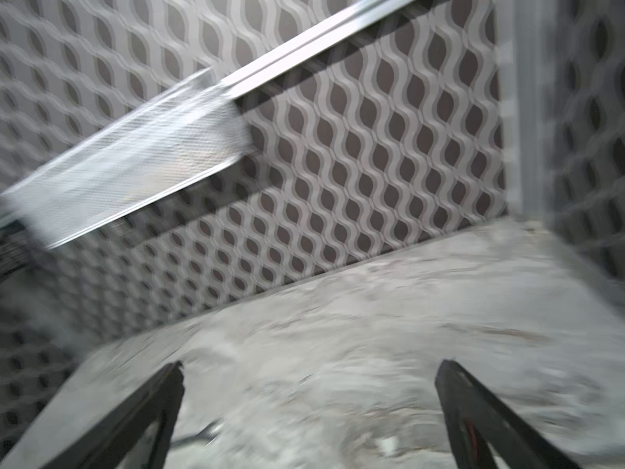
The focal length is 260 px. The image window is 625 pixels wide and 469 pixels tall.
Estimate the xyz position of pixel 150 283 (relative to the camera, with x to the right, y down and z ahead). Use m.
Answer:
(-0.432, 0.121, 0.701)

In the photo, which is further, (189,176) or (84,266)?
(84,266)

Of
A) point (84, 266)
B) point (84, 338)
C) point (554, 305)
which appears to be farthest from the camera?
point (84, 338)

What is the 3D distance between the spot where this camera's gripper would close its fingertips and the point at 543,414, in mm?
321

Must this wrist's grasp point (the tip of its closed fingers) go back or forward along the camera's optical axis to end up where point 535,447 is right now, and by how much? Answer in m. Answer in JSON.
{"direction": "back", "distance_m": 0.035}

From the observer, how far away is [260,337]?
529mm

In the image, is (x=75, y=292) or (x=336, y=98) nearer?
(x=336, y=98)

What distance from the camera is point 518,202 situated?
511 millimetres

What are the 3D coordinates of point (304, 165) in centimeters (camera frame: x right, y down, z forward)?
(-1.6, -12.9, 51.6)

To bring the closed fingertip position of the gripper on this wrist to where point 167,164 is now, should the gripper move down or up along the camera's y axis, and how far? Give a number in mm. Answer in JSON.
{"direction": "up", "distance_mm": 148}

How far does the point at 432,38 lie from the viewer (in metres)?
0.400

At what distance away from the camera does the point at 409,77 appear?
42.8cm

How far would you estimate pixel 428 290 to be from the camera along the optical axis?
44.6 cm

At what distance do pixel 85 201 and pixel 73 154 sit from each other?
7.4 cm

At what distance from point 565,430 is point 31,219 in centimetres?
78.8

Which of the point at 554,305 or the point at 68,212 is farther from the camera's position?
the point at 68,212

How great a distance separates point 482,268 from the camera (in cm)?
43.5

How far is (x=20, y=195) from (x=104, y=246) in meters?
0.237

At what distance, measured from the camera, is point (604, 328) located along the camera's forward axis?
30.6cm

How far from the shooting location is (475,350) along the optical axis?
34.4cm

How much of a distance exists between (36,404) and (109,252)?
16.32 inches

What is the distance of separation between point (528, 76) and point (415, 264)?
0.331m

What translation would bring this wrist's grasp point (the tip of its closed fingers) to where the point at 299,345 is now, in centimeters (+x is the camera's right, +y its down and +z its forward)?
(-2.2, 13.7, 37.7)

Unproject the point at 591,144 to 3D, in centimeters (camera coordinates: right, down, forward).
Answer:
(38.3, -11.6, 35.9)

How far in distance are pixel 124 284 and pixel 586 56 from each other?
3.265ft

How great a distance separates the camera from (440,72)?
421 mm

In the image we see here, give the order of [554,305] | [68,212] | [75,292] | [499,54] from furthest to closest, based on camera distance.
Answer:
[75,292], [68,212], [499,54], [554,305]
